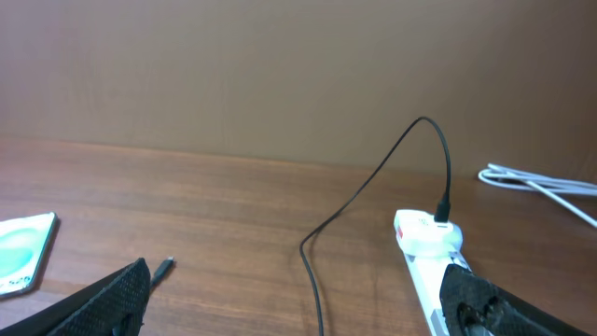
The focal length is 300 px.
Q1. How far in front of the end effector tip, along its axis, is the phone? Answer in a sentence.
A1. Looking down the gripper's axis, the fingertips are behind the phone by 23.9 cm.

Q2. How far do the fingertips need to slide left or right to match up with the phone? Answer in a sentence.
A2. The side-to-side move that centers the gripper on the phone is 34.2 cm to the left.

